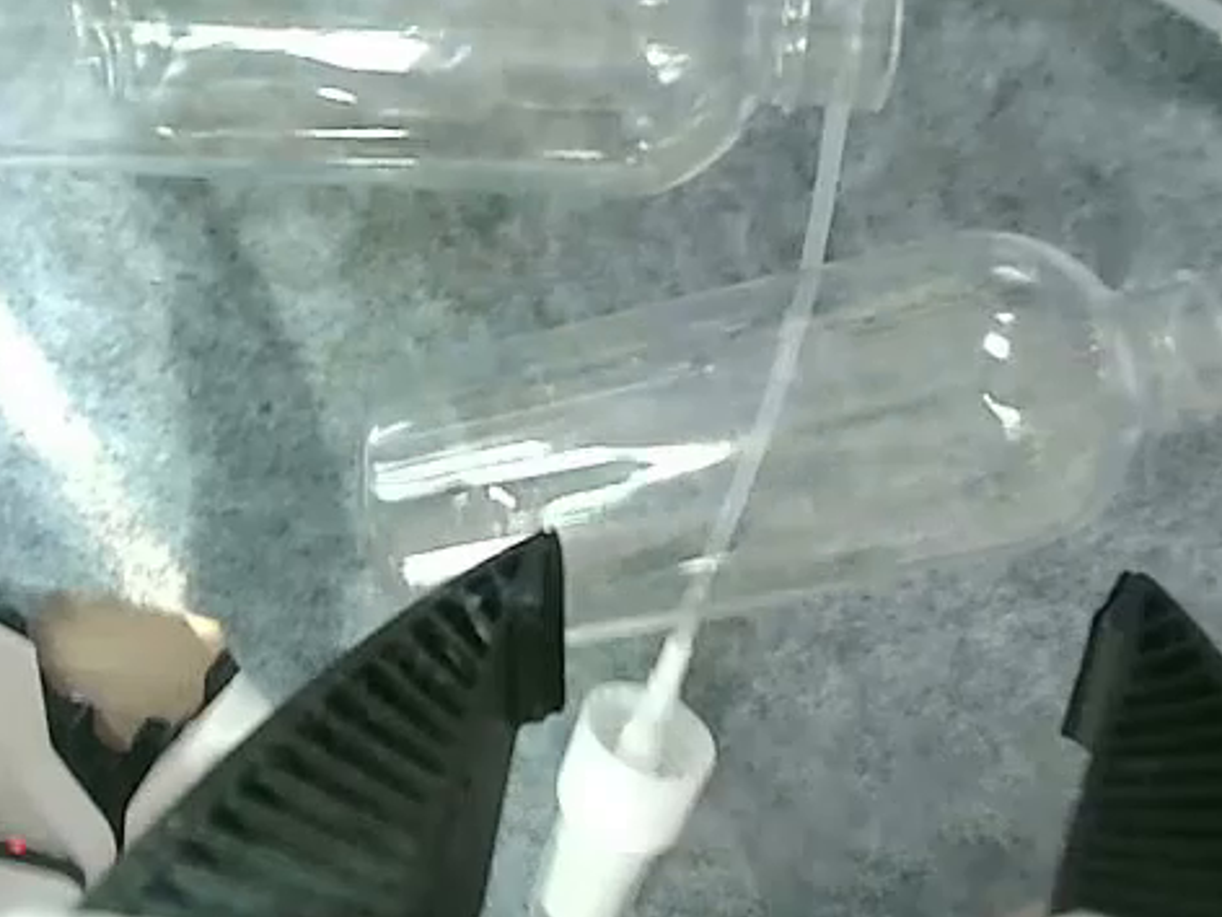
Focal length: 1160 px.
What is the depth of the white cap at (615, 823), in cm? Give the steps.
Physical size ~ 2.1 cm
Endpoints: (558, 799), (670, 847)
Size in the image = sqrt((670 - 558)**2 + (847 - 799)**2) = 122 px
Distance = focal length * physical size / size in the image = 1160 * 2.1 / 122 = 20.0 cm
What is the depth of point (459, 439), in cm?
18.4
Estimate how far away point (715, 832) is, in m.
0.208
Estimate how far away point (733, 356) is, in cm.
17.7
